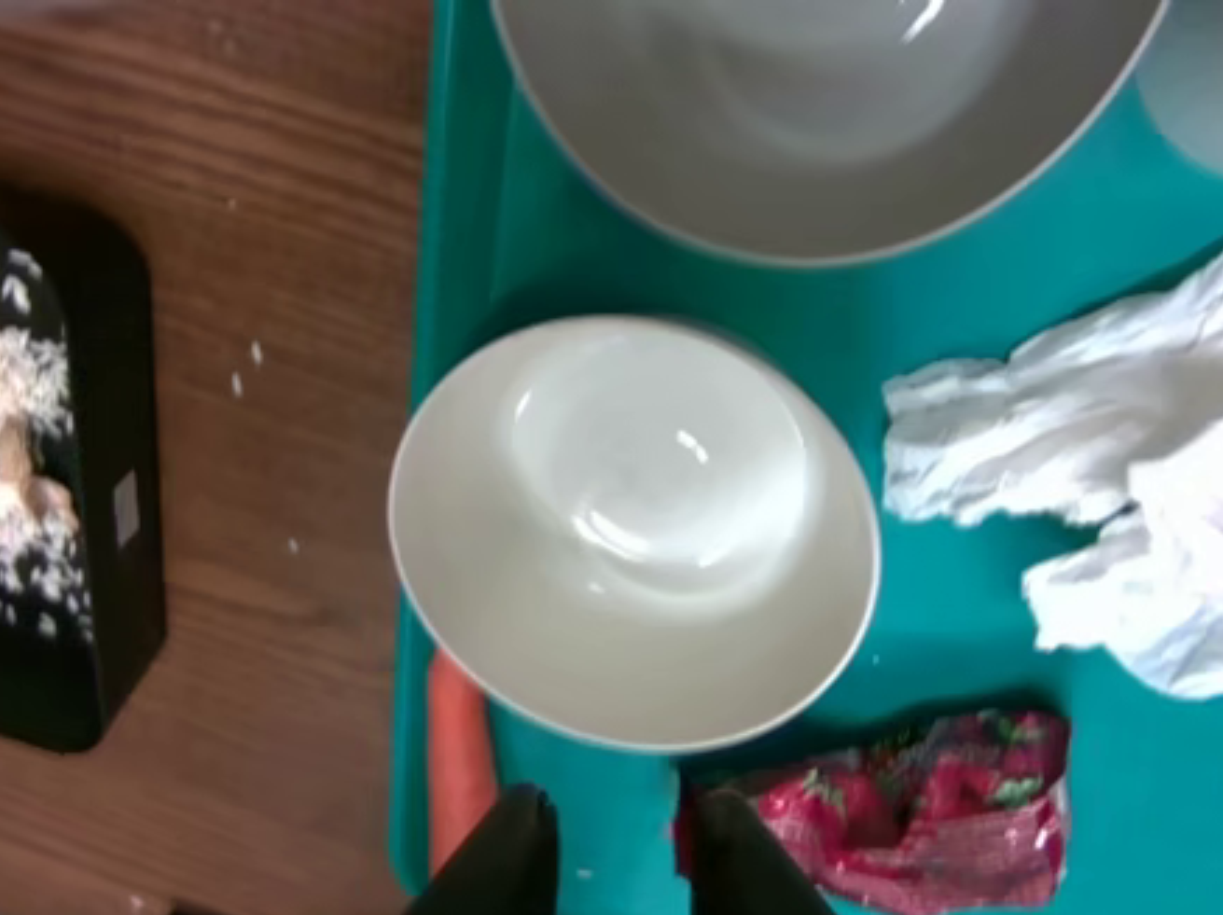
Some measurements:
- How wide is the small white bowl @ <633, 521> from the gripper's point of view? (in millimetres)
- The physical width of the small white bowl @ <633, 521> comes out to 117 millimetres.
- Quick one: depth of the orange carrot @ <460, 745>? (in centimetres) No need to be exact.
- In camera coordinates, the orange carrot @ <460, 745> has a depth of 30 centimetres.
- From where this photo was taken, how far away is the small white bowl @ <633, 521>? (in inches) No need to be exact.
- The distance from the camera to the small white bowl @ <633, 521> is 10 inches.
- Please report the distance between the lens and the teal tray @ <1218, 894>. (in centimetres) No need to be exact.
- Relative to the camera, the teal tray @ <1218, 894> sits at a depth of 29 centimetres.
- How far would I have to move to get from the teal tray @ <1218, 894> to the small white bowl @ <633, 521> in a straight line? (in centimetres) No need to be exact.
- The segment joining the teal tray @ <1218, 894> and the small white bowl @ <633, 521> has a length of 23 centimetres.
